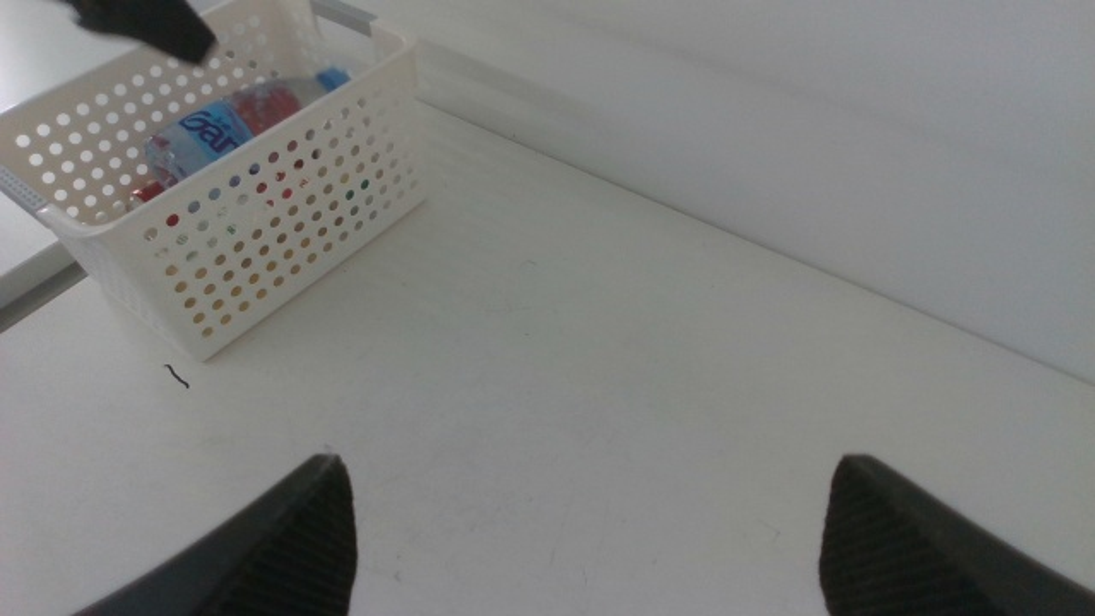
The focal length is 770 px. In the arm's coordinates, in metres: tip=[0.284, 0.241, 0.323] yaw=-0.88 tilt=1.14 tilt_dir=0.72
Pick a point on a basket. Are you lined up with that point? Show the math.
Basket: pixel (202, 257)
Spot straight below the gripper: below the picture
Gap right in the picture ≈ -0.242 m
Gap up in the picture ≈ 0.310 m
Picture right, in the arm's axes = (cos(yaw), sin(yaw)) = (cos(-0.88), sin(-0.88)) = (0.637, -0.771)
Picture up, in the arm's axes = (-sin(yaw), cos(yaw)) = (0.771, 0.637)
Move = gap right × picture right + gap up × picture up = -0.242 × (0.637, -0.771) + 0.310 × (0.771, 0.637) = (0.085, 0.384) m
Goal = tip + move = (0.284, 0.241) + (0.085, 0.384) = (0.369, 0.625) m
Distance to move = √(0.085² + 0.384²) = 0.393 m
Lined up (within 0.02 m)? 0.393 ≥ 0.02, so no
